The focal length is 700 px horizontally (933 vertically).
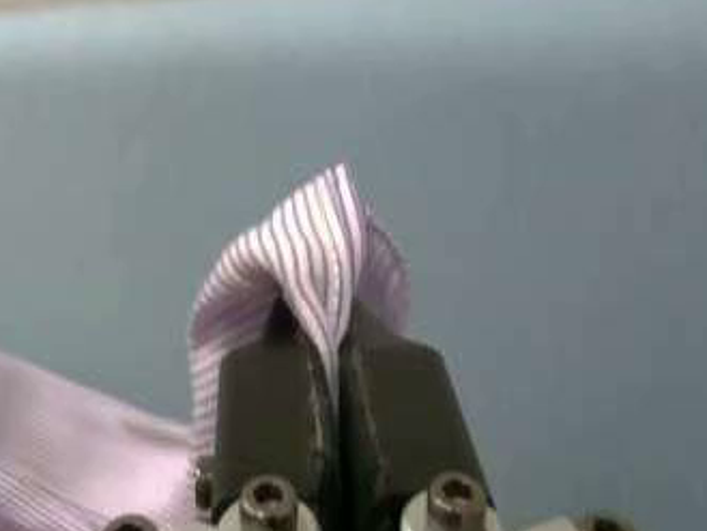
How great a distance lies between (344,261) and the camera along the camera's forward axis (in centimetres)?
13.0

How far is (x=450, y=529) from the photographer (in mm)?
92

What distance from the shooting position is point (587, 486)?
1.635 feet

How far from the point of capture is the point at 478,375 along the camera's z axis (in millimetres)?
502

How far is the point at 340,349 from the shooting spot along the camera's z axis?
4.95 inches
